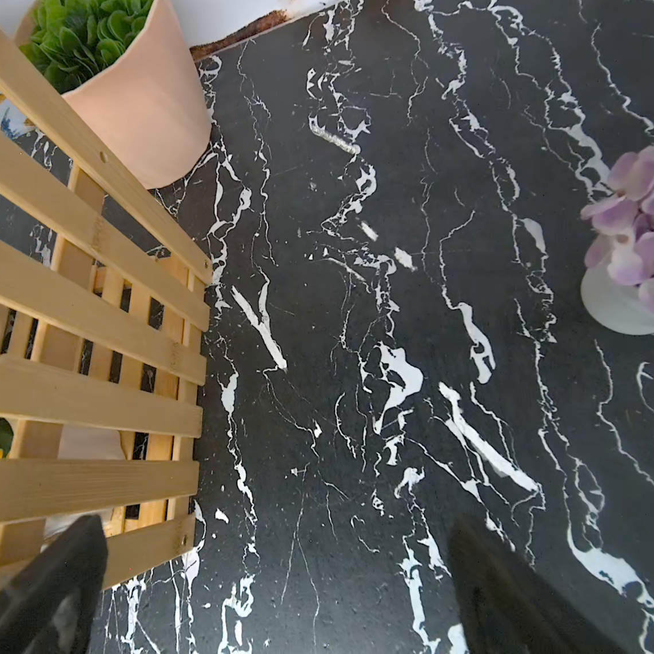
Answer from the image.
Query: How far do the fingertips need to slide left or right to match up with the beige succulent pot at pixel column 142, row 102?
Result: left: 10.4 cm
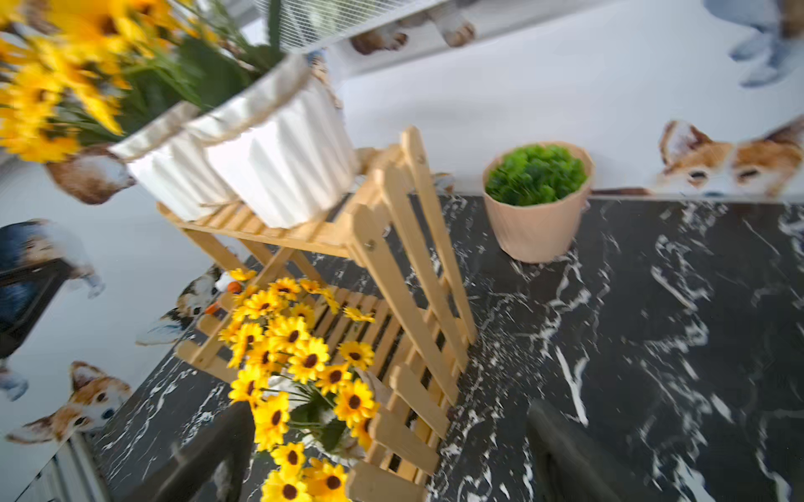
Query: How far do the fingertips need to slide left or right to match up with the beige succulent pot at pixel column 534, row 231?
Result: right: 18.9 cm
